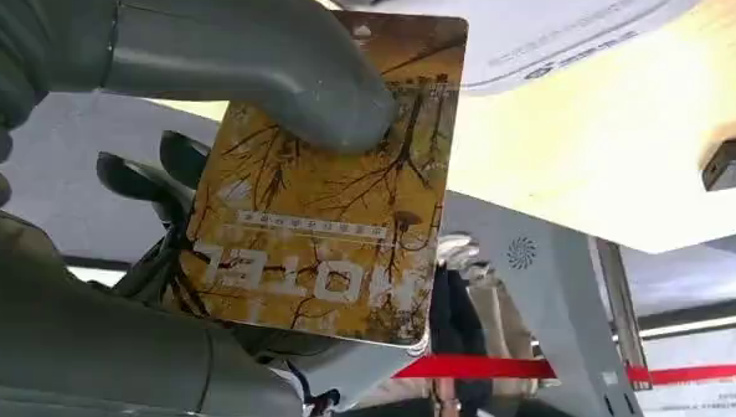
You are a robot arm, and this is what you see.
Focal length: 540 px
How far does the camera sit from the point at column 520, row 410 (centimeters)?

132.0 centimeters from the camera.

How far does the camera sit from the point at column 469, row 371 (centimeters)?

122.5 centimeters from the camera.

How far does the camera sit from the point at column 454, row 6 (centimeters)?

15.0 centimeters from the camera.

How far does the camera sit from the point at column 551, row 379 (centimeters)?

135.3 centimeters from the camera.

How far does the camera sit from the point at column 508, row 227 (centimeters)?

151.4 centimeters from the camera.

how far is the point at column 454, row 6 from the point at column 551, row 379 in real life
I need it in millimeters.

It's about 1374 millimeters.

